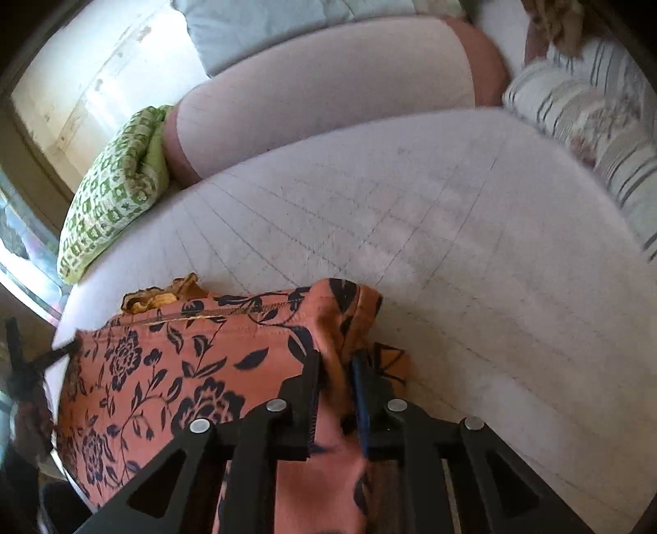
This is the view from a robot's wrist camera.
Q1. Relative to the camera, is point [435, 291] nearer than point [302, 236]?
A1. Yes.

Q2. Estimate the true distance between point [173, 102] and point [398, 324].
A2. 93.0 cm.

Q3. What's the distance to point [405, 330] from the camera position?
A3. 15.4 cm.

Q4. Give me the depth of point [266, 300].
A4. 17.7 cm.

Q5. Work out whether point [398, 324] or point [173, 102] is the more distant one.
A5. Point [173, 102].

